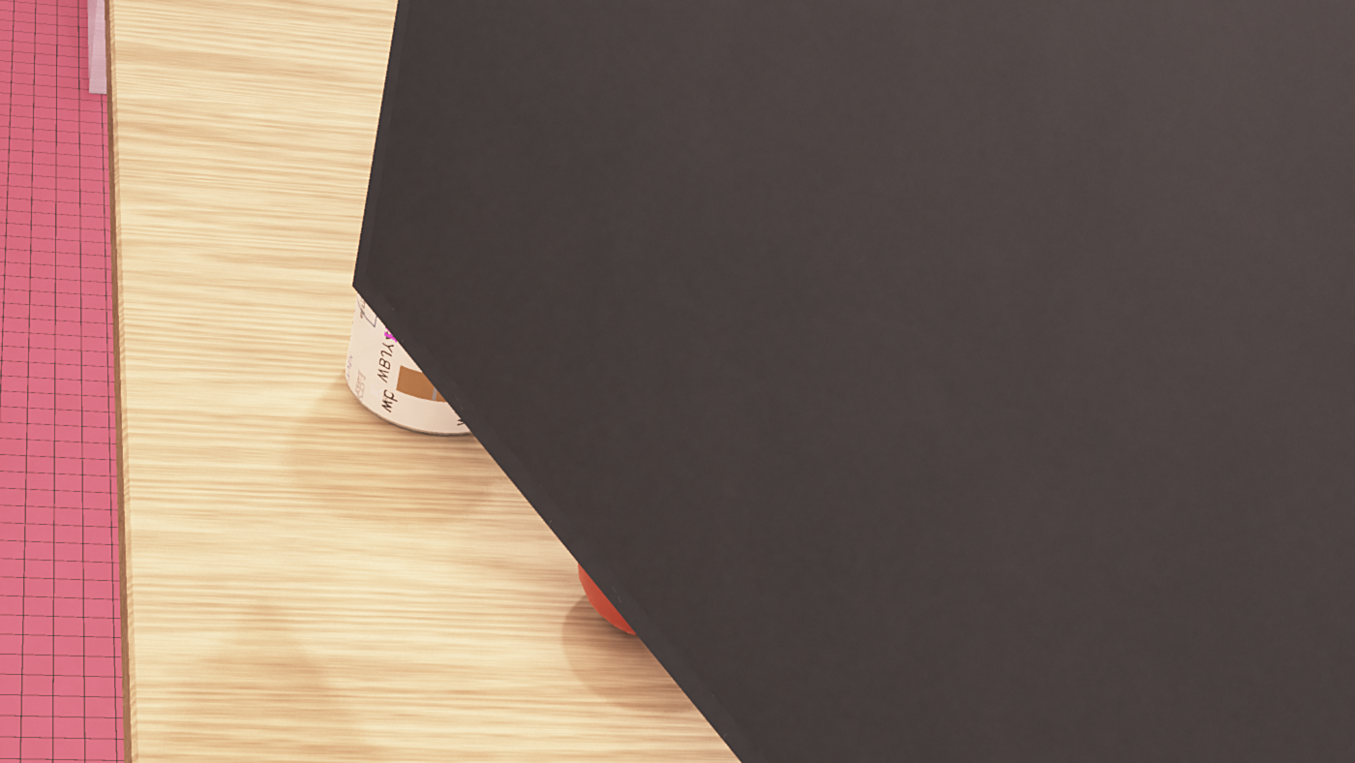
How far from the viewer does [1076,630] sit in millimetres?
636

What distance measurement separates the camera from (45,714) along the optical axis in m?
2.097

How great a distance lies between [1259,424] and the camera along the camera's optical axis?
57.3cm

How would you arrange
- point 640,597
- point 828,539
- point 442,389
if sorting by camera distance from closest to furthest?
point 828,539
point 640,597
point 442,389

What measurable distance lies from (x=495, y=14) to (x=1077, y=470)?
293 millimetres

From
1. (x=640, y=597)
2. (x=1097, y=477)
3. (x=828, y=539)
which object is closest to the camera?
(x=1097, y=477)

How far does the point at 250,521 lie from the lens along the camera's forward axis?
3.235ft

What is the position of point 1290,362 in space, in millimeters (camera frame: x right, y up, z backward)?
(135, 4, -562)

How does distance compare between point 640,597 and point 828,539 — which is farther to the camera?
point 640,597

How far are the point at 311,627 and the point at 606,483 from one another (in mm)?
179

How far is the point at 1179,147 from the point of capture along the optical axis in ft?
1.905

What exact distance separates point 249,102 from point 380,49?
9.9 centimetres

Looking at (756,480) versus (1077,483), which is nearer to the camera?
(1077,483)

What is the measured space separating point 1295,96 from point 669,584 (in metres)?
0.306

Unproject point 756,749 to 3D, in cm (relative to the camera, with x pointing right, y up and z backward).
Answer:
(2.4, -11.1, -76.7)

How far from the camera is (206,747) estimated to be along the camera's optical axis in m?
0.879

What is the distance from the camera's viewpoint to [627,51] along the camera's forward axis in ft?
2.515

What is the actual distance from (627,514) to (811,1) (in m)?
0.195

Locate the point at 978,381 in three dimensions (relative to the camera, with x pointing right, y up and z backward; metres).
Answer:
(0.077, 0.000, -0.653)

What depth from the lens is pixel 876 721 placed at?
0.713 meters

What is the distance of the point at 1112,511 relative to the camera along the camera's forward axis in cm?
61.8

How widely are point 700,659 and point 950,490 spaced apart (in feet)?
0.474

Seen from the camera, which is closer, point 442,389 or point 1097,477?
point 1097,477
